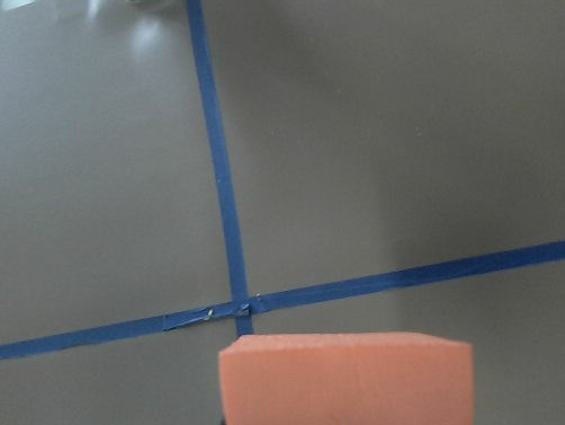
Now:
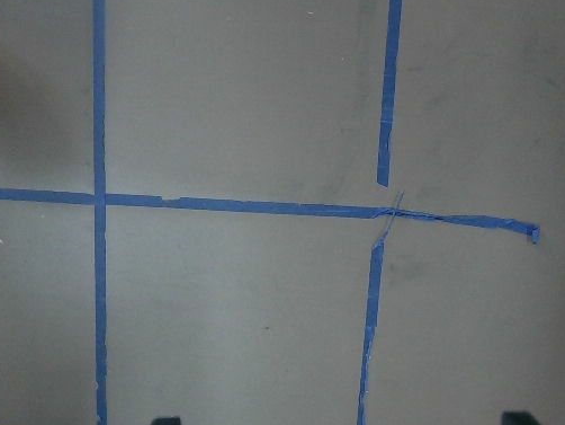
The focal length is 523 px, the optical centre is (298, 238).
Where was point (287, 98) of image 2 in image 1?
out of view
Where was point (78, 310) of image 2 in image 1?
out of view
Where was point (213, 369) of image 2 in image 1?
out of view
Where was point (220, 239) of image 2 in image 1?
out of view
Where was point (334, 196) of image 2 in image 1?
out of view
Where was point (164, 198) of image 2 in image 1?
out of view
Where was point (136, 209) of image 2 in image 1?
out of view
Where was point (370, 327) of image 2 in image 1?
out of view
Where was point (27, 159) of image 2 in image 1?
out of view
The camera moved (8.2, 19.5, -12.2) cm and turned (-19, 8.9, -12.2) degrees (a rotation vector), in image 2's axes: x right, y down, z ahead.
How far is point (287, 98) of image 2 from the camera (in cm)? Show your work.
Same point in image 1: out of view, so can't triangulate
Depth: about 43.4 cm
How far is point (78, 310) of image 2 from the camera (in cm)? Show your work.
Same point in image 1: out of view, so can't triangulate
Depth: about 47.3 cm
